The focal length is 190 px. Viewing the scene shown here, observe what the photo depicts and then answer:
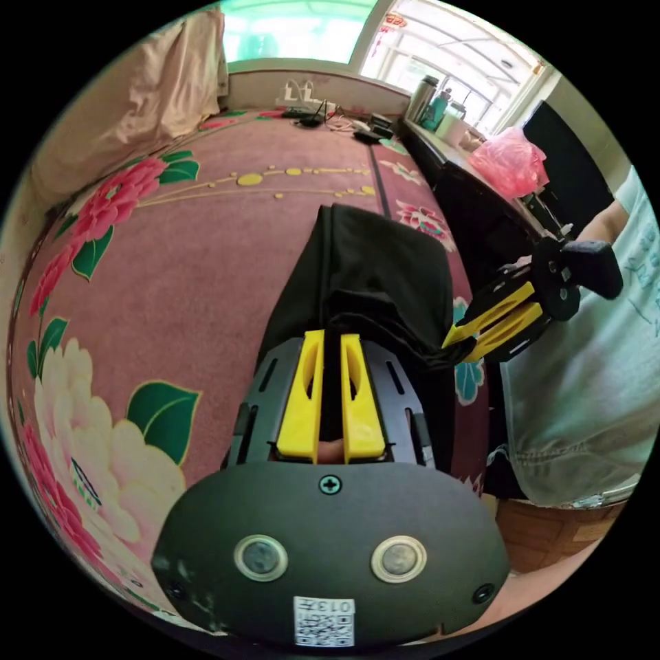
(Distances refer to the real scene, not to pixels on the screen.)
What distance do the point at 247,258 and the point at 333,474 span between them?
0.30 meters

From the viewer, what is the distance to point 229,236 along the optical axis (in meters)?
0.28

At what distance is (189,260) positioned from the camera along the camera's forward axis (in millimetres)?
249

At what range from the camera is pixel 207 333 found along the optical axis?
0.22 metres

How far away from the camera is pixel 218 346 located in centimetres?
22.3

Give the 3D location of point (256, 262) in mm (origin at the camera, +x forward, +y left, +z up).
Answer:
(269, 114, 110)

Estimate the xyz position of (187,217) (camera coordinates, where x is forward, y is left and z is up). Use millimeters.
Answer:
(273, 285, 232)

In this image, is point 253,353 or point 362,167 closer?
point 253,353

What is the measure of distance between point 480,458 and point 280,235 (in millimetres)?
548

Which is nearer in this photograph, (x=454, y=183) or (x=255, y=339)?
(x=255, y=339)

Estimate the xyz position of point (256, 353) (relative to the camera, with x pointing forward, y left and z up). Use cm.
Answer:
(23.0, 9.5, -2.1)

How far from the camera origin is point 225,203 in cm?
29.6

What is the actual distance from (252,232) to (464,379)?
0.45 meters

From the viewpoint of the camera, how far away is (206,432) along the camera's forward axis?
0.616 ft

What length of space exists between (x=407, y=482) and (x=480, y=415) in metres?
0.36

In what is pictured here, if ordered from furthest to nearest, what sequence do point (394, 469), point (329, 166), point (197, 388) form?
1. point (329, 166)
2. point (197, 388)
3. point (394, 469)

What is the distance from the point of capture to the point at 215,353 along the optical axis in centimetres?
21.9

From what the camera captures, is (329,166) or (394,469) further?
(329,166)

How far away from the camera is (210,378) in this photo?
209mm

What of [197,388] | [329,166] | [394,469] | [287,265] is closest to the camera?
[394,469]

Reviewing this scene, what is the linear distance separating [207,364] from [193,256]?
18.5 centimetres

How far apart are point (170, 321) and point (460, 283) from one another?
0.55m

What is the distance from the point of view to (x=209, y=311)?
0.765ft
